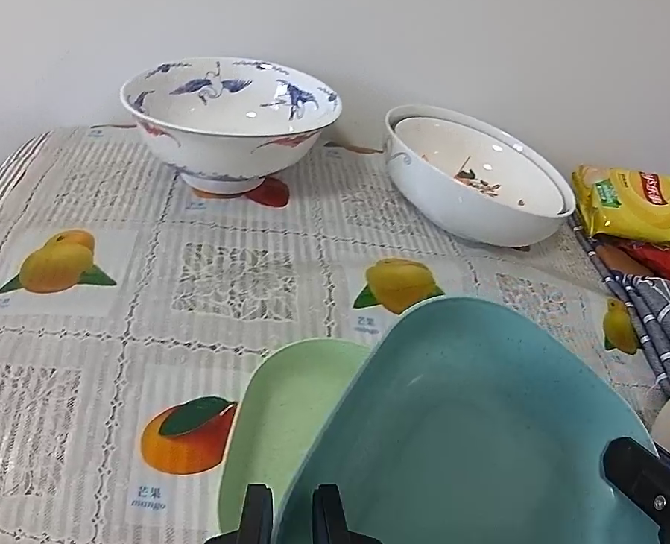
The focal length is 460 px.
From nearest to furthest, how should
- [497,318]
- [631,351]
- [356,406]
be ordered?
[356,406] → [497,318] → [631,351]

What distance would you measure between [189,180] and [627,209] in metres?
0.463

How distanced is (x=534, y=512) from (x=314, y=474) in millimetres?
91

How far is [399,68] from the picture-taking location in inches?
18.18

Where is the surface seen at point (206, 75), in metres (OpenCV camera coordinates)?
(-0.116, -0.198, 0.409)

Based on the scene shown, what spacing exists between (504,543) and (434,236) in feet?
0.986

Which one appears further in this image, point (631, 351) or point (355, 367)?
point (631, 351)

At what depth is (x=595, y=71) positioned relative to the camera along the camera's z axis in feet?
1.536

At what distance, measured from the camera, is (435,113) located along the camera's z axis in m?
0.476

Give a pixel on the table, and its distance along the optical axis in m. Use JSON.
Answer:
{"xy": [59, 402], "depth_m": 0.209}

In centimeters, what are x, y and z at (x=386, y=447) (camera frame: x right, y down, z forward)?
(1.7, 5.4, 13.4)

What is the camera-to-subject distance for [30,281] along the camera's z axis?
26.5cm

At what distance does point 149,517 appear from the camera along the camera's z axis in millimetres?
179

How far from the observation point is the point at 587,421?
0.520ft

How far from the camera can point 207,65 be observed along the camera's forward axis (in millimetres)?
405

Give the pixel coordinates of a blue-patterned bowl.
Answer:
(230, 125)

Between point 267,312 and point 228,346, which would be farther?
point 267,312

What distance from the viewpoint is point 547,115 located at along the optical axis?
0.509 meters

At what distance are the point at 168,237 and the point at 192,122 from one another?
151 millimetres

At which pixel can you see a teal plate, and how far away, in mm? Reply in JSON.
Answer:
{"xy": [469, 460], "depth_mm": 143}

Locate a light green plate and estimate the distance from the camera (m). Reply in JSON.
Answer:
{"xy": [289, 402], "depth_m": 0.229}
